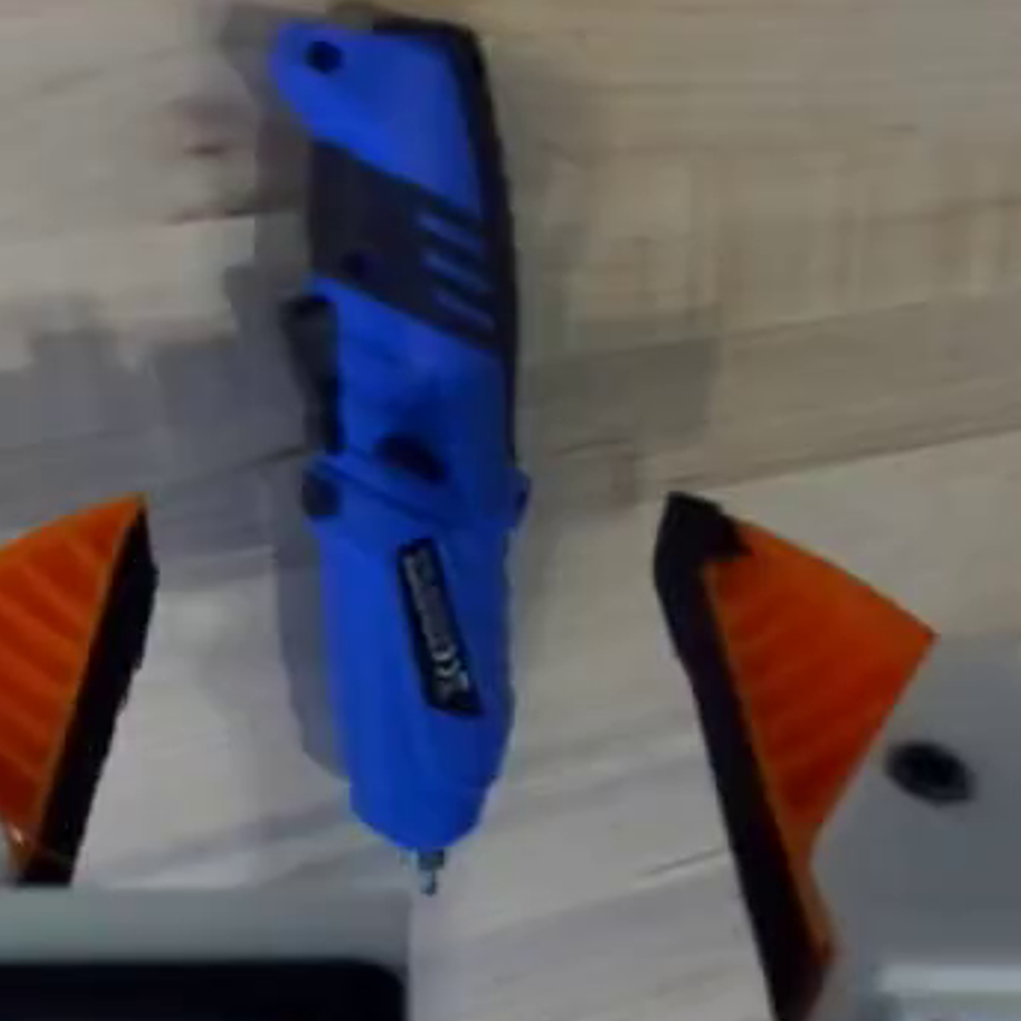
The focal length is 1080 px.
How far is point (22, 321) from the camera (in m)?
0.242
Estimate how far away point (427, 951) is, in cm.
34.9
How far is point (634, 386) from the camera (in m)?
0.293
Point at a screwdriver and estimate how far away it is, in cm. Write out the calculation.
Location: (398, 415)
Edge pixels: (308, 459), (512, 445)
Span in the image = √((512 - 308)² + (459 - 445)²) = 204 px
Real span ≈ 4.6 cm
Depth = focal length × real span / span in the image = 1080 × 4.6 / 204 = 24.4 cm
